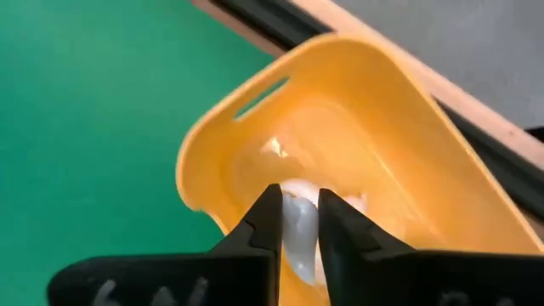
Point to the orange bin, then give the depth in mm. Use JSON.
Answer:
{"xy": [383, 153], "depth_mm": 164}

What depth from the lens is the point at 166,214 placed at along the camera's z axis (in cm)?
17.1

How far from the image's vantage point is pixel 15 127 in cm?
17.3

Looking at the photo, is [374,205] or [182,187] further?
[374,205]

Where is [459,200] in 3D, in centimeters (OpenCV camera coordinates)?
(9.4, 2.4, 13.9)

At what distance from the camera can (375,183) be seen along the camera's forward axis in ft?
0.545

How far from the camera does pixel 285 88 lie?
14.5cm

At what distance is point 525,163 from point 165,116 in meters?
0.221

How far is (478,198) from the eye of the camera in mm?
128

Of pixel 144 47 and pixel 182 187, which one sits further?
pixel 144 47

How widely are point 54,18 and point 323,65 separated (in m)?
0.180

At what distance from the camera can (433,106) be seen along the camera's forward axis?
119 mm

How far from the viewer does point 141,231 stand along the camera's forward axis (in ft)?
0.557

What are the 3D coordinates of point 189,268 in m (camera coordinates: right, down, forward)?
(-0.011, 0.015, 0.035)

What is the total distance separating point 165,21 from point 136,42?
2.3cm

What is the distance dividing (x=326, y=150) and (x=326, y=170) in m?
0.012

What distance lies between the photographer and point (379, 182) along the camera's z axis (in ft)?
0.545

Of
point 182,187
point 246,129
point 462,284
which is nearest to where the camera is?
point 462,284
